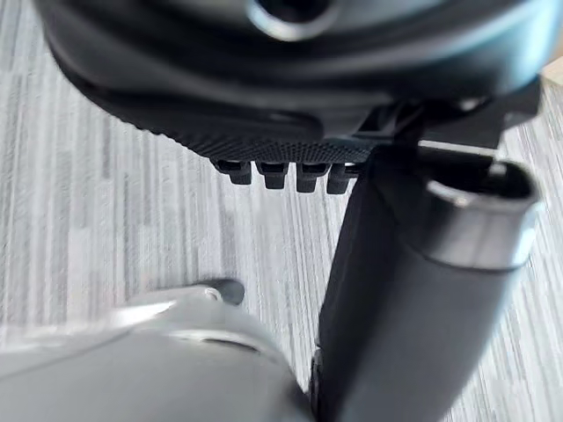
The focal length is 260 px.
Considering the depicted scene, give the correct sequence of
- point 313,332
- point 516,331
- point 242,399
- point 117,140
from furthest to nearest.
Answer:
point 516,331, point 313,332, point 117,140, point 242,399

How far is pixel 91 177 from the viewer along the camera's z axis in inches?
20.83

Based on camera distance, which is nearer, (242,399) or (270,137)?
(270,137)

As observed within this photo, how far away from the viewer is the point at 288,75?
4.4cm

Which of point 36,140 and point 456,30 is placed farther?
point 36,140

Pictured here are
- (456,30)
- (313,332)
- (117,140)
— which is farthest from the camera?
(313,332)

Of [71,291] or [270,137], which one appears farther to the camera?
[71,291]

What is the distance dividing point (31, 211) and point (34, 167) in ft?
0.282

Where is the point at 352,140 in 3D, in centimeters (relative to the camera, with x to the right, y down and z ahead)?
(1.3, -1.7, 5.5)

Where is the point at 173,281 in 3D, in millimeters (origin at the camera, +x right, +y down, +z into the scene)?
(-248, 123, 551)

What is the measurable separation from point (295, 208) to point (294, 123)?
2.129 ft

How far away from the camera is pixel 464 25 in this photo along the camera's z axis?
0.037m

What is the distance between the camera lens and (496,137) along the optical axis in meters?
0.046

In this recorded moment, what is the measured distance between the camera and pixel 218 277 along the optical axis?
23.01 inches

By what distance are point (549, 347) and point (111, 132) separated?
147.7cm

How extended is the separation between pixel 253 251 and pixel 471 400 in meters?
0.822

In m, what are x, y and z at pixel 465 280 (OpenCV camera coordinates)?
(0.026, 0.009, 0.039)

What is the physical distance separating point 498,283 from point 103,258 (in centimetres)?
62.3

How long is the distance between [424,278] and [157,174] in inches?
25.00

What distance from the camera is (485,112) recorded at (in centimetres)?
4.5

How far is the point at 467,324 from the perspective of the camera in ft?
0.135

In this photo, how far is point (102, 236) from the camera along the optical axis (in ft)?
1.701

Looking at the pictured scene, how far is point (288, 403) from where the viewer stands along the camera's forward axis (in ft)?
0.262
